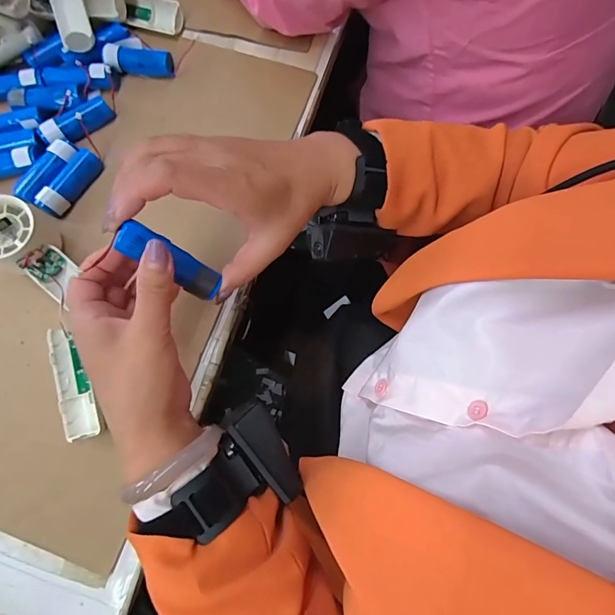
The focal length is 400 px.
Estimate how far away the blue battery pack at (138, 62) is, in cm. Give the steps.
Opposite edges: (101, 57), (174, 66)
Real span ≈ 7.9 cm
Span in pixels = √((174 - 101)² + (66 - 57)²) = 74 px
Distance from the camera = focal length × real span / span in pixels = 400 × 7.9 / 74 = 42.7 cm
